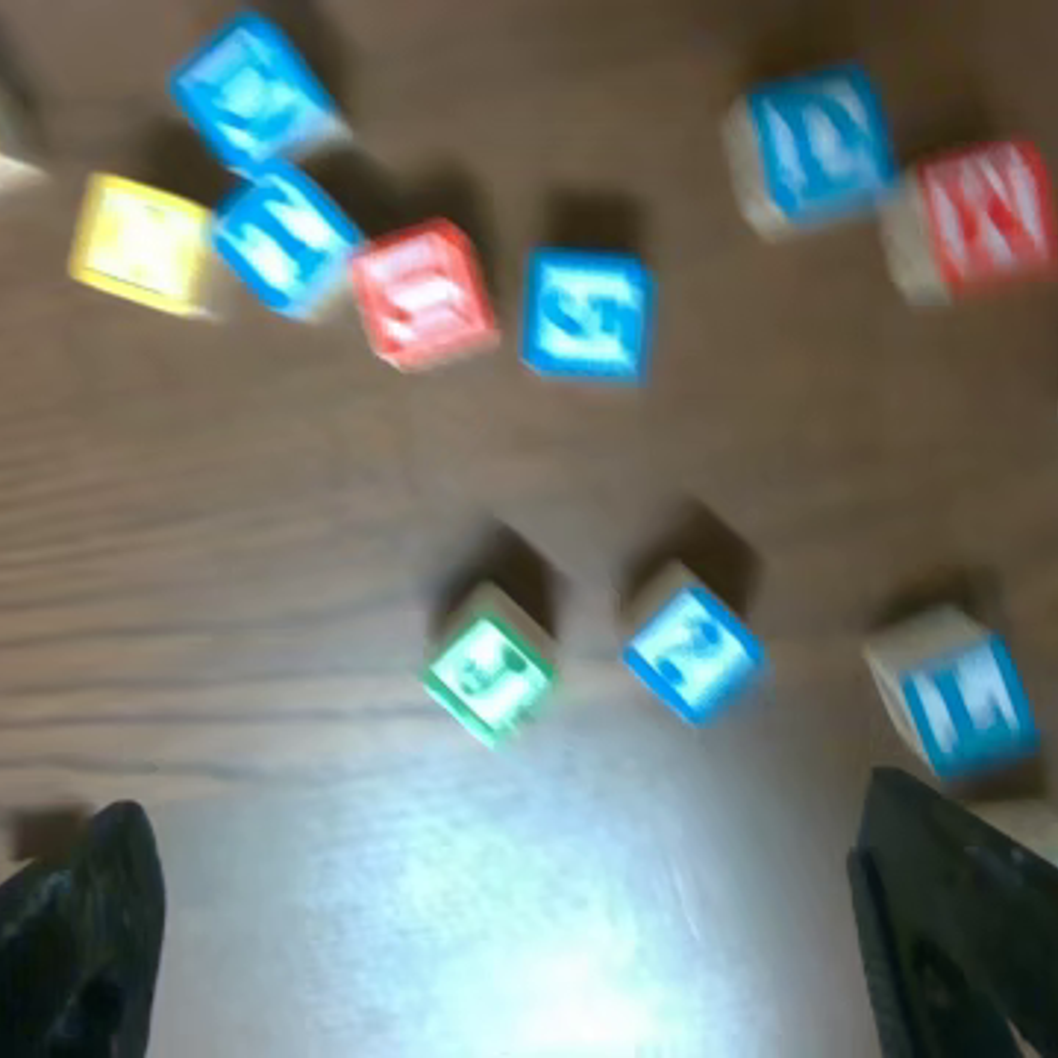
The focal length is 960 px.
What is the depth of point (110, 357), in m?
0.293
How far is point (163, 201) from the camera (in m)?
0.254
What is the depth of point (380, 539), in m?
0.297
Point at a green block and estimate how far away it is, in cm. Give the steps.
Location: (489, 677)
Opposite edges: (453, 637), (530, 714)
Apparent size = √((530 − 453)² + (714 − 637)²) = 109 px
Actual size ≈ 3.1 cm
Depth = focal length × actual size / apparent size = 960 × 3.1 / 109 = 27.3 cm
